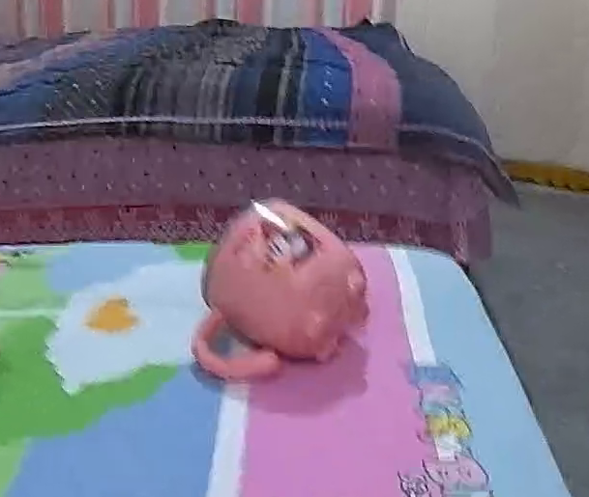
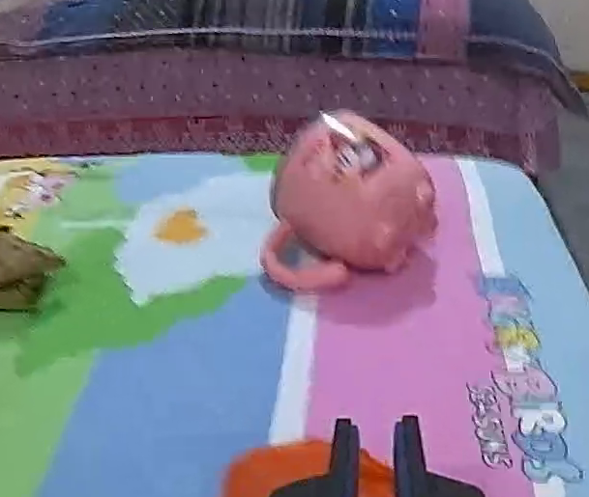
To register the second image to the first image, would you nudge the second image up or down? Down.
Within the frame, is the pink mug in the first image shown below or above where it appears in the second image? Below.
